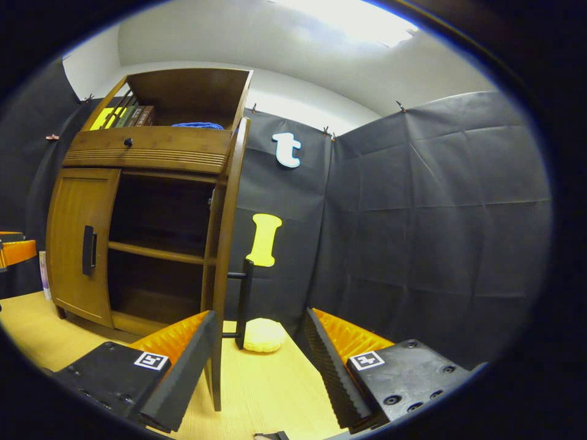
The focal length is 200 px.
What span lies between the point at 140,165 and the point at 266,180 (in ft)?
2.522

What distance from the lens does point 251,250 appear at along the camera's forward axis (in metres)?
1.038

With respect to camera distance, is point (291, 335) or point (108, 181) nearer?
point (108, 181)

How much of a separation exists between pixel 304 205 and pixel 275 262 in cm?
41.6

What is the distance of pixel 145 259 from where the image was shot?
58.6cm

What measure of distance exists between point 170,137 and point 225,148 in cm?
15.5

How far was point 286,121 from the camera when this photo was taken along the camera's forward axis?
1.191m

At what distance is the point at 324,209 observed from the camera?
1.201 meters

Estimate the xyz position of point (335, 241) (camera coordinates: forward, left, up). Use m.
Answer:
(1.057, -0.236, -0.133)

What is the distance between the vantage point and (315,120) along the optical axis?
134.2cm

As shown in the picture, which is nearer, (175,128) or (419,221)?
(175,128)

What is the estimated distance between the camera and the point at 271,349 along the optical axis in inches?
20.88

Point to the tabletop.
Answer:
(290, 391)

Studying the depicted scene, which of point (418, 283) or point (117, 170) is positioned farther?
point (418, 283)

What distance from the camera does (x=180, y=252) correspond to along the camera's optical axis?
42.7cm

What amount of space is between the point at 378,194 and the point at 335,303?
0.656 metres

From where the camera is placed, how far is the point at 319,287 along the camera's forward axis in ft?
3.527

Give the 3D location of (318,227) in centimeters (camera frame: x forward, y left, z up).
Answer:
(119.1, -15.7, -5.2)
